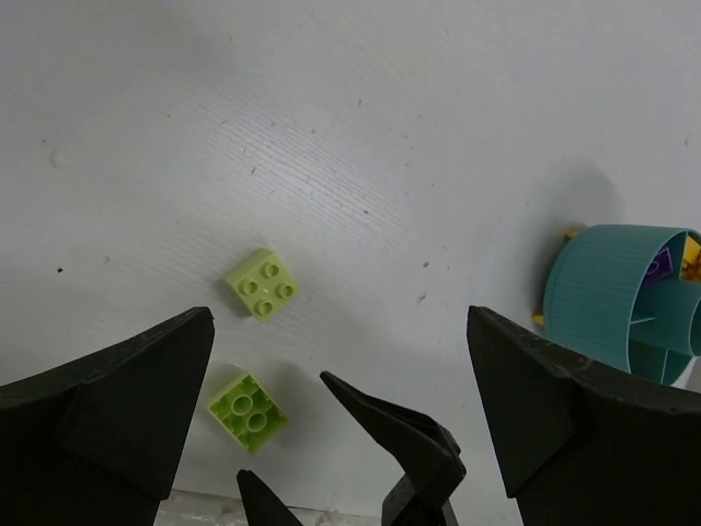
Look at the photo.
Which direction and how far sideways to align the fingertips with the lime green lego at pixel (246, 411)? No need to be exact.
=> 6 cm left
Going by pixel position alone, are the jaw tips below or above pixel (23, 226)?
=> below
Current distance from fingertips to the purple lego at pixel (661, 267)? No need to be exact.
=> 34 cm
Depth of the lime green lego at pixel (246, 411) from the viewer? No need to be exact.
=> 26 cm
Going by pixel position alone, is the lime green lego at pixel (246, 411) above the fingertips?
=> no
